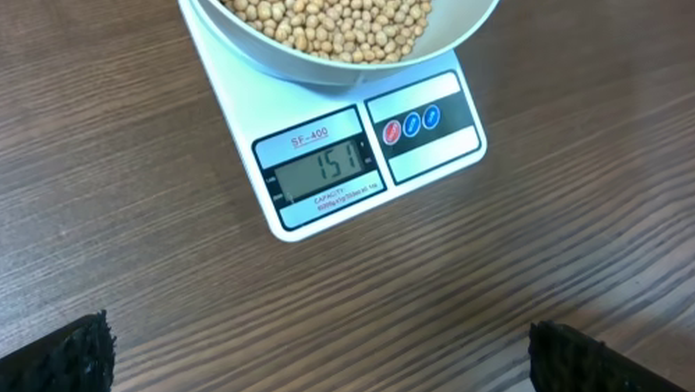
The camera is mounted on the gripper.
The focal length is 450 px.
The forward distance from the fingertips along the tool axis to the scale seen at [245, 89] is 0.181 meters.
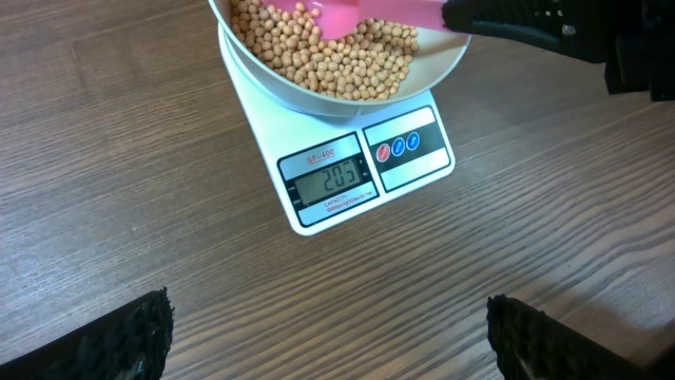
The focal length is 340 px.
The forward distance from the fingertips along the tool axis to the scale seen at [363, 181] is 0.176 meters.
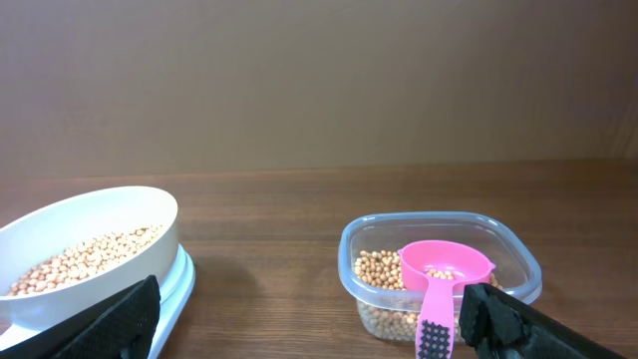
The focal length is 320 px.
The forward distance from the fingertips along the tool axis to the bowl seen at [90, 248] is 0.210 meters.
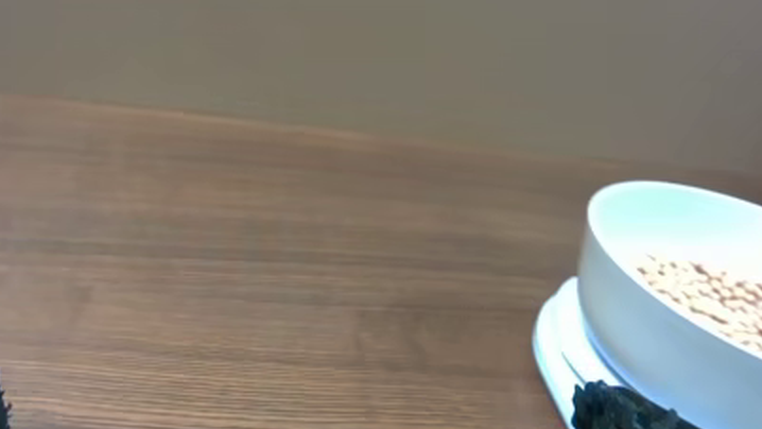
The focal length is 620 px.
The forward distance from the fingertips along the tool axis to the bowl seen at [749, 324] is 0.204 meters.
